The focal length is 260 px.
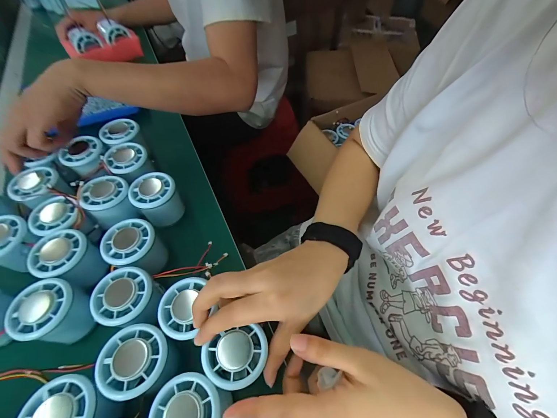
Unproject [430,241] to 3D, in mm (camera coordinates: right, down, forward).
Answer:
(134, 29, 227)

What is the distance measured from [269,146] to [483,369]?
0.848 metres

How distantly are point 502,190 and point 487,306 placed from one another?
0.090m

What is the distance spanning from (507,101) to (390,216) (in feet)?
0.433

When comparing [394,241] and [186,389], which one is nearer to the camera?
[186,389]

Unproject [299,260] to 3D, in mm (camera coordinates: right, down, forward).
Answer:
(19, 49, 240)

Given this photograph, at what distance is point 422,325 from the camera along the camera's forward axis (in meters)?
0.266

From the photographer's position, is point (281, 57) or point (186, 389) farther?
point (281, 57)

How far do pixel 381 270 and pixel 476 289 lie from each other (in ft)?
0.457

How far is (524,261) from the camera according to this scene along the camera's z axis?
0.553 feet

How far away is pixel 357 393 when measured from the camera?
0.196 metres

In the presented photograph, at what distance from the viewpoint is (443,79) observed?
21.1cm

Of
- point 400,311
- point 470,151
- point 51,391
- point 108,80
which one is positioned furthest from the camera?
point 108,80

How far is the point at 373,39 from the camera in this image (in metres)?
1.250

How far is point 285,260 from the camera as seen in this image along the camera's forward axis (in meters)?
0.239

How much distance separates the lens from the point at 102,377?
21.5 centimetres

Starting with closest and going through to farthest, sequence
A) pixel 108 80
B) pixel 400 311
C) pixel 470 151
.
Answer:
pixel 470 151 → pixel 400 311 → pixel 108 80

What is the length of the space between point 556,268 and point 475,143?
3.64 inches

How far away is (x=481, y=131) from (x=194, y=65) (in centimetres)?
38.4

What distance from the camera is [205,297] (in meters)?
0.213

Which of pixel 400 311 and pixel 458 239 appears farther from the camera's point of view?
pixel 400 311

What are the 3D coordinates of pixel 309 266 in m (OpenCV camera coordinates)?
(0.028, 0.053, 0.238)

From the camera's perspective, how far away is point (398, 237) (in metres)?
0.259
